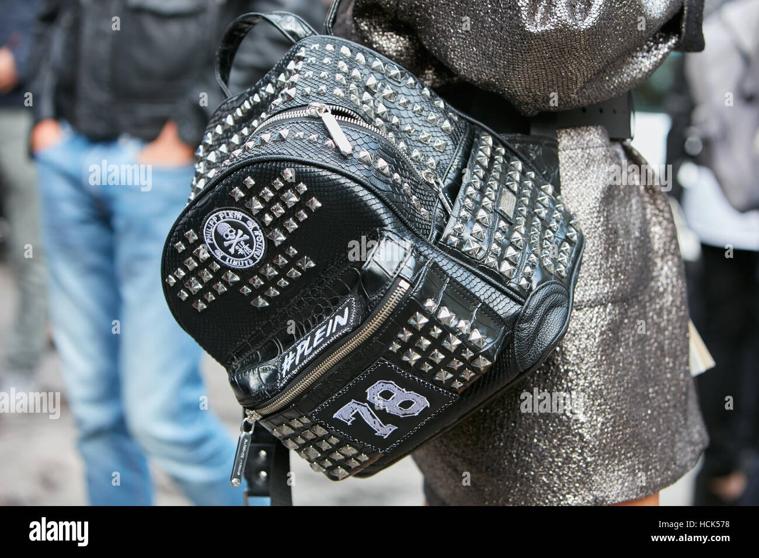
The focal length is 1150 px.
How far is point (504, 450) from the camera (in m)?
1.15
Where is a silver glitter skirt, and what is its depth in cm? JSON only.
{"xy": [596, 366], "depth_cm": 112.7}
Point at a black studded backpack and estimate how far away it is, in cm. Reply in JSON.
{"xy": [366, 255], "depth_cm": 99.1}
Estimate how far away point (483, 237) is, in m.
1.02
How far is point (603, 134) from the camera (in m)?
1.18
